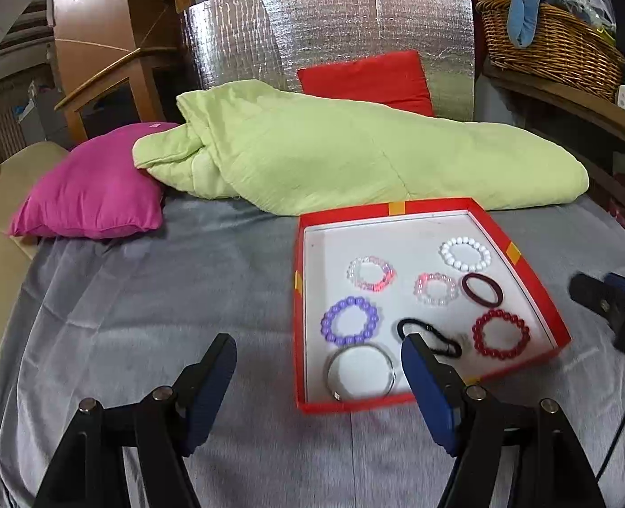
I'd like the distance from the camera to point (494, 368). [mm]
200 mm
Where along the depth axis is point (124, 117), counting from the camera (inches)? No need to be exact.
28 in
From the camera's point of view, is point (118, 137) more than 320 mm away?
Yes
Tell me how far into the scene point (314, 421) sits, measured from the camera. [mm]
205 mm
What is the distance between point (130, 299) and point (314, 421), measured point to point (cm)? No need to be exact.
33 cm
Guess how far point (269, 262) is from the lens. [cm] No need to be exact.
37 cm
